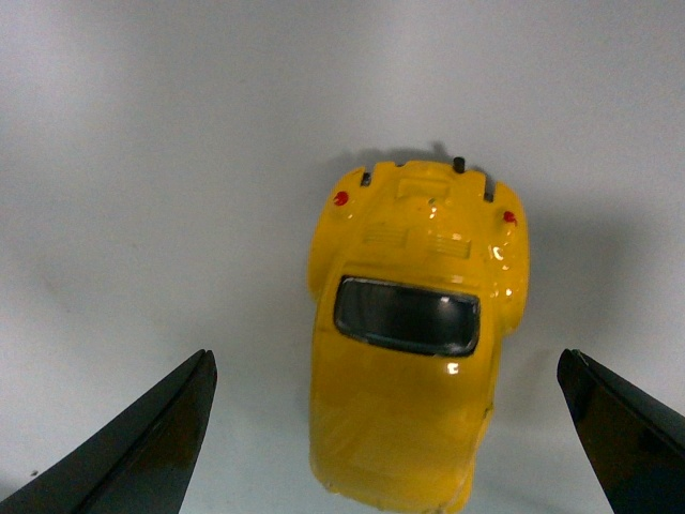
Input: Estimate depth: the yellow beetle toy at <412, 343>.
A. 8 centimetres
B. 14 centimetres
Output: A.
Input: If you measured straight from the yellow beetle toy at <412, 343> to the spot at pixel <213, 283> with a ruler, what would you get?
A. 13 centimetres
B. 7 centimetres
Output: B.
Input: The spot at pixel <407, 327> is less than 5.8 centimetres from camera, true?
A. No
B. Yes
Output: A.
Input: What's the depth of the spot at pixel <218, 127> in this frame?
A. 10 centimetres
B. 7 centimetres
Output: A.
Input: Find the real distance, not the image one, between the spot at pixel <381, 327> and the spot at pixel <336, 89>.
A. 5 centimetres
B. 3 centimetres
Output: A.
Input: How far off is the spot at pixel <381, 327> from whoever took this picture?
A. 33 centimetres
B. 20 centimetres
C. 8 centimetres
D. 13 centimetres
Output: C.
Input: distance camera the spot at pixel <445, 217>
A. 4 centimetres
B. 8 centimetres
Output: B.
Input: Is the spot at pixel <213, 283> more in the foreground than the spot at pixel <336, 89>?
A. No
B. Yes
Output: A.
